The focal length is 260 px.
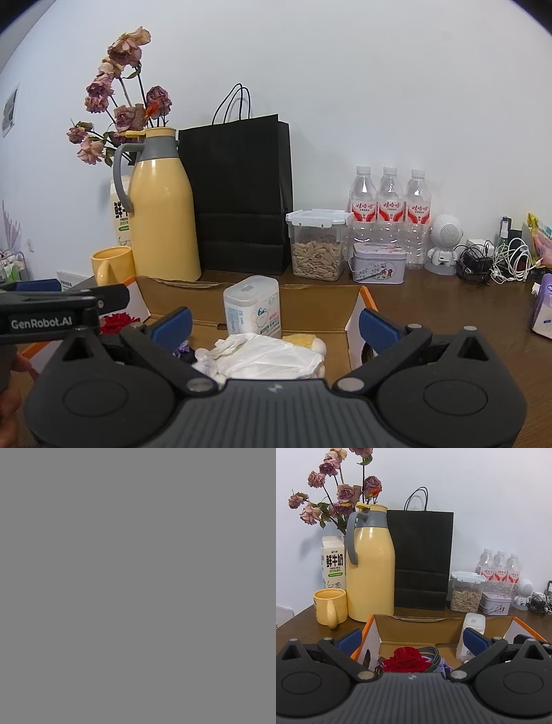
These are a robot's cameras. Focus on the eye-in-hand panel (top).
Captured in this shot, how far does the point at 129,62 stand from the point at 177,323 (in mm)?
504

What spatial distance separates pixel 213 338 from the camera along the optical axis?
316mm

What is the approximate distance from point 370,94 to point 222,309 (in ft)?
1.79

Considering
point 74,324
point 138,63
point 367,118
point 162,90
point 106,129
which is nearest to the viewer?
point 74,324

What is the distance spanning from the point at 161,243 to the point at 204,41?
1.897 ft

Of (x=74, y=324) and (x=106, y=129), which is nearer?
(x=74, y=324)

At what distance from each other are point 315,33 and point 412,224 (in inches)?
20.42

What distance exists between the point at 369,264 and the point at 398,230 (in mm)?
122

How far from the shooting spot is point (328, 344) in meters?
0.30

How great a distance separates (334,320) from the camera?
1.045ft

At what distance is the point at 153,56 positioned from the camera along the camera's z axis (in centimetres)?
56.1

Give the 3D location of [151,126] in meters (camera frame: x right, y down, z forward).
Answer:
(-0.286, -0.278, 0.484)

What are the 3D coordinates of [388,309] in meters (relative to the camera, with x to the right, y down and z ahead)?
(0.175, 0.096, 0.370)

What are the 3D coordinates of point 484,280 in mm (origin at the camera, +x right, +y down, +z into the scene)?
(456, 68, 424)

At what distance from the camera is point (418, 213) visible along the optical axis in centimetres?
48.6

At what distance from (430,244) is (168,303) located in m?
0.55

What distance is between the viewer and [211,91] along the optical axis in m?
0.57

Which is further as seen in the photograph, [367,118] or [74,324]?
[367,118]

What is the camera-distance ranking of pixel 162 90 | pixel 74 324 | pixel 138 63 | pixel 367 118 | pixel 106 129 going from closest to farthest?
pixel 74 324 → pixel 138 63 → pixel 162 90 → pixel 367 118 → pixel 106 129

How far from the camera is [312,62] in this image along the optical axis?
1.611 feet

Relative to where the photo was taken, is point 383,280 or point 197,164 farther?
point 197,164

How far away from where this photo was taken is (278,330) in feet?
0.99

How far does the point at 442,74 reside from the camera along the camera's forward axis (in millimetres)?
415
